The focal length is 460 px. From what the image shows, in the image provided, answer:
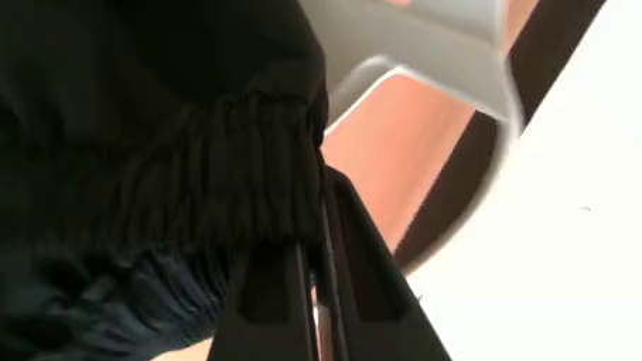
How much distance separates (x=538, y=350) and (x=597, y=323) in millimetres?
60

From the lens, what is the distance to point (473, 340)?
0.52 m

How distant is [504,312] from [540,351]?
0.162 ft

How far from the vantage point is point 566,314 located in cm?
46.8

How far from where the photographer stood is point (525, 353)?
485 millimetres

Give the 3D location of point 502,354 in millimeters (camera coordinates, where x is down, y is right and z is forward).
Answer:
(183, 189, 498)

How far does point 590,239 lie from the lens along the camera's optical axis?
469 millimetres

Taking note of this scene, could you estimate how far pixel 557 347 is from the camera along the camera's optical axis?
1.531 ft

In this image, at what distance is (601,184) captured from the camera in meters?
0.47

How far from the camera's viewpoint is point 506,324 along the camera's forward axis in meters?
0.50

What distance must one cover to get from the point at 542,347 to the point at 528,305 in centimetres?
4.2

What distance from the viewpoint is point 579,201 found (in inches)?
18.93

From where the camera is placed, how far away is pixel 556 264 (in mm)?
483

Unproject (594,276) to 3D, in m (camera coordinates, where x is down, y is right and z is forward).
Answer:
(0.091, 0.256, 0.459)

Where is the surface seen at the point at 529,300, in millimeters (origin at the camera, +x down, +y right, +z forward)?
(124, 212, 493)

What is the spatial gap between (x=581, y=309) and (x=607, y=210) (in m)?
0.10
